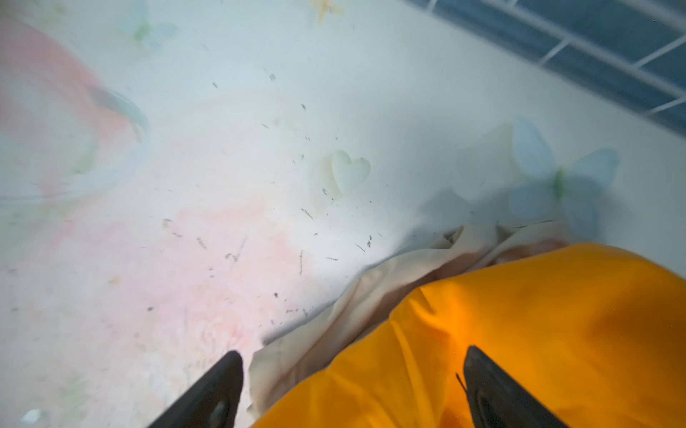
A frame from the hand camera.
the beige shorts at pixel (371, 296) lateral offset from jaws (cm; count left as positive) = -2
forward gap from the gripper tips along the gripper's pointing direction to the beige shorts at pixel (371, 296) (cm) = 8
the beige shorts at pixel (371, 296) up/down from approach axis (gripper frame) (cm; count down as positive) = 4
